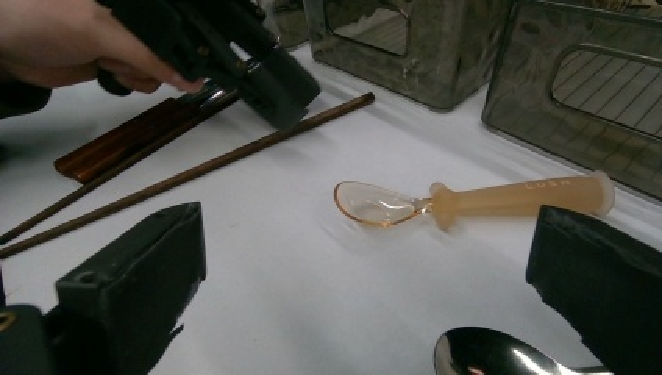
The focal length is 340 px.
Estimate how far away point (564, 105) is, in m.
0.172
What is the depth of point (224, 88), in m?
0.196
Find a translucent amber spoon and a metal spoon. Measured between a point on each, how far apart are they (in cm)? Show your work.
Translucent amber spoon: at (373, 205), depth: about 18.2 cm
Metal spoon: at (476, 350), depth: about 11.1 cm
Difference across the image: about 5.1 cm
Depth difference = 18.2 - 11.1 = 7.1 cm
Distance = sqrt(difference across the image^2 + depth difference^2) = sqrt(5.1^2 + 7.1^2) = 8.7 cm
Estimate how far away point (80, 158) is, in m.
0.231
